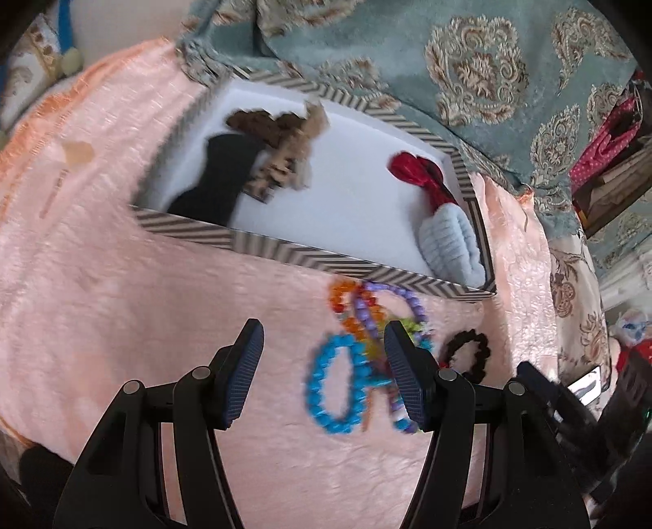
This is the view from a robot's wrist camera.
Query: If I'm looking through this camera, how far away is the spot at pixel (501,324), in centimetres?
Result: about 21 centimetres
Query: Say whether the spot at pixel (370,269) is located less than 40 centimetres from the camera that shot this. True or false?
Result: true
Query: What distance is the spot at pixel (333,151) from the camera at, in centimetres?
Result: about 25 centimetres
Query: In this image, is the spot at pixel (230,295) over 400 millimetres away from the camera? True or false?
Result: false
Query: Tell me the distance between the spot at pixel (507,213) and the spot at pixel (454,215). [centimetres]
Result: about 24 centimetres
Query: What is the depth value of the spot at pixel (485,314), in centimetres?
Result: about 23 centimetres
